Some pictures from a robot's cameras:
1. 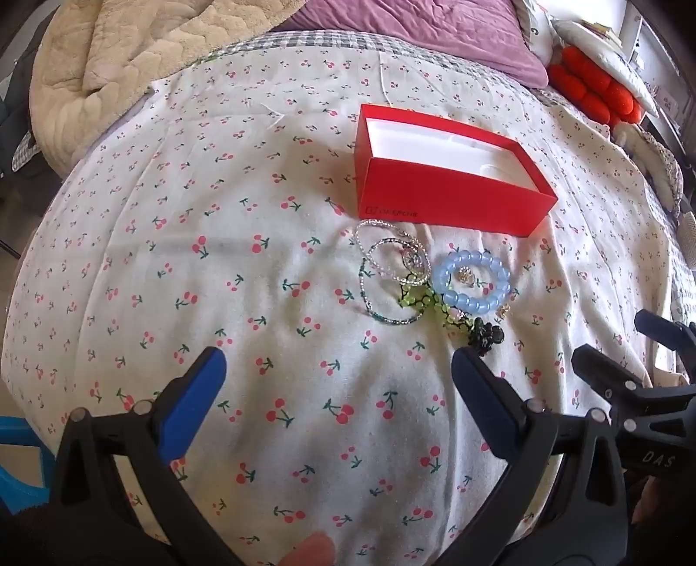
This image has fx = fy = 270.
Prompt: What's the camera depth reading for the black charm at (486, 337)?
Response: 150 mm

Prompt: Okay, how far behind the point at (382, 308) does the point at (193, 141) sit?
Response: 71 mm

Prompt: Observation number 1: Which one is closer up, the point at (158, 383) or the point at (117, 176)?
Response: the point at (158, 383)

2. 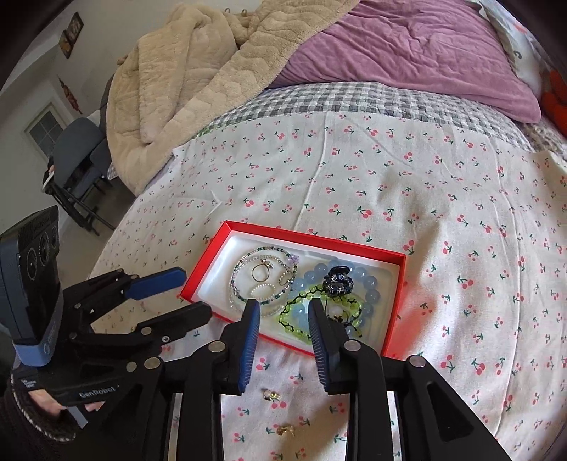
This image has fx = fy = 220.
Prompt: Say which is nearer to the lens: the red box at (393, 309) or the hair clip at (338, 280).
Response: the red box

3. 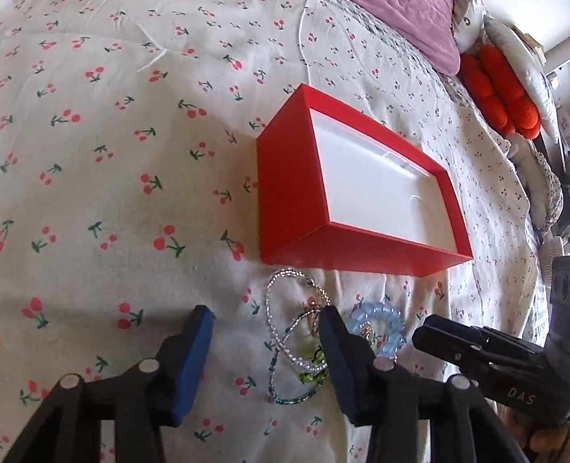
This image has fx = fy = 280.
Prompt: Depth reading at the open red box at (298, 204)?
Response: 129 mm

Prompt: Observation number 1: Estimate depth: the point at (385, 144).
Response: 202 mm

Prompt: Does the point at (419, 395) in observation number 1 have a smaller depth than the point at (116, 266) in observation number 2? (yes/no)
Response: yes

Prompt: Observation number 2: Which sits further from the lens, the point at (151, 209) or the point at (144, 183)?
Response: the point at (144, 183)

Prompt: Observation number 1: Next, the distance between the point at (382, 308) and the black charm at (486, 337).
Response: 74 mm

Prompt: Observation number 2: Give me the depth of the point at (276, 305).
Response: 174 mm

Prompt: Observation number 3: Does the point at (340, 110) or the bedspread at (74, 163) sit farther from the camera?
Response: the point at (340, 110)

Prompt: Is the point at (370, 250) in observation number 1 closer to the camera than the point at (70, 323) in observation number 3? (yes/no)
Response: no

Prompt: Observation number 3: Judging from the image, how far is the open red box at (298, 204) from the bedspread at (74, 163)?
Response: 117 mm

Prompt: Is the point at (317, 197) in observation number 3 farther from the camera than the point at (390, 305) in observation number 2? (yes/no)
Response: no

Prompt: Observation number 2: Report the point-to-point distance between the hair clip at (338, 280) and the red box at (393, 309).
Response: 47 mm

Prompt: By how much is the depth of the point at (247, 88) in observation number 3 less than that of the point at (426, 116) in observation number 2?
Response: 57 mm

